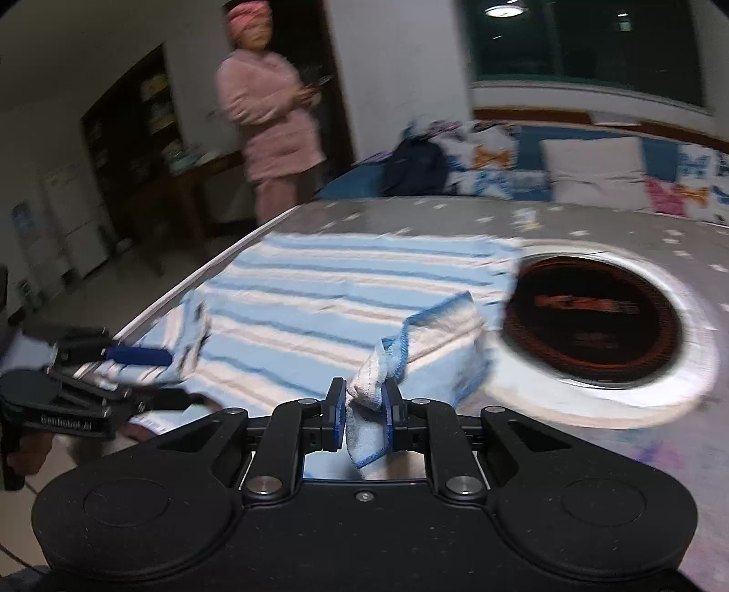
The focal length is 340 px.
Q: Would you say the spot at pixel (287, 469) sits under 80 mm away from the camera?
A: Yes
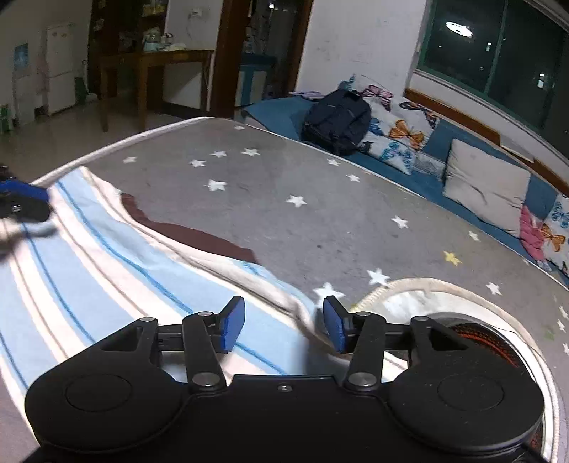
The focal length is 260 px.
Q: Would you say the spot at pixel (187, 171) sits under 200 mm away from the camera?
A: No
